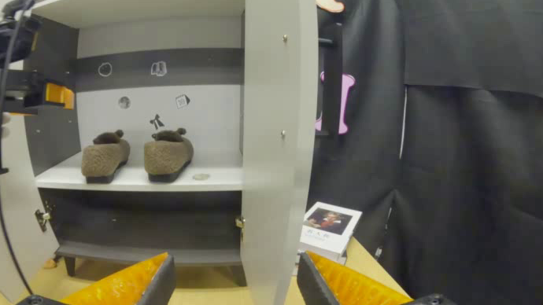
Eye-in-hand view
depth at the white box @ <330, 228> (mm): 715
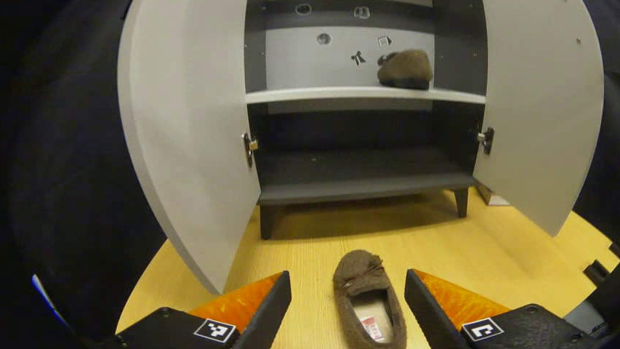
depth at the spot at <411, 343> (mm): 217
